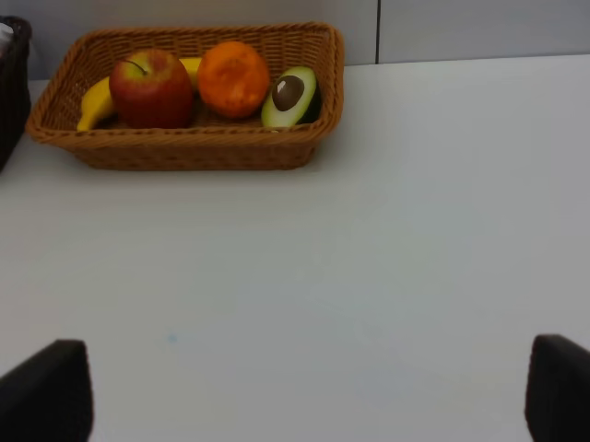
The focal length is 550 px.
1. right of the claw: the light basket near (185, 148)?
No
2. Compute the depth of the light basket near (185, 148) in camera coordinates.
20.2 inches
